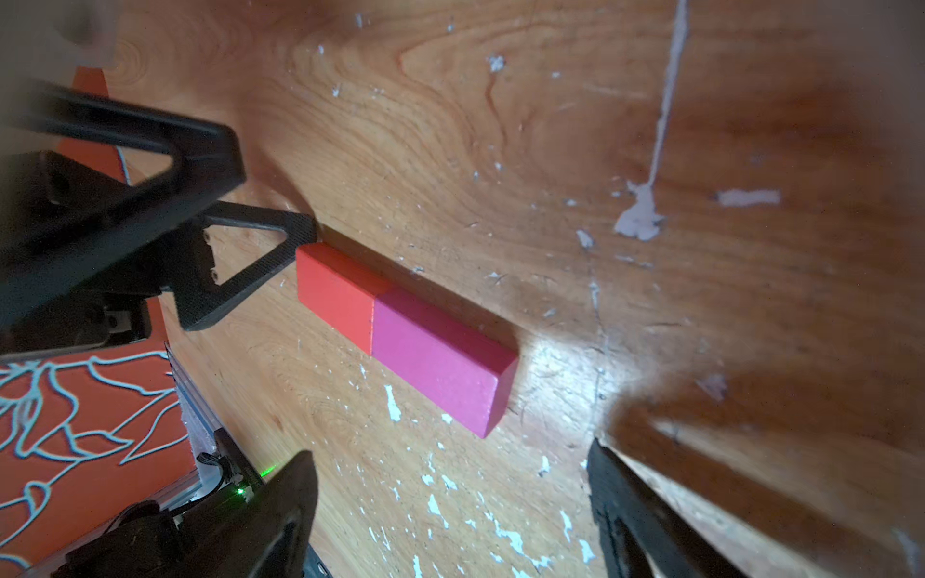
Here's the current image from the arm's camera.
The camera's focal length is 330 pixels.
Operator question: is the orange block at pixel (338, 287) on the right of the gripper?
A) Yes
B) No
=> B)
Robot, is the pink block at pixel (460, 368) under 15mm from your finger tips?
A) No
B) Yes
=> A)
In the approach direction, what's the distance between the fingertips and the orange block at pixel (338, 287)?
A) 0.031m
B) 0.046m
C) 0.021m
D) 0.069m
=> D)
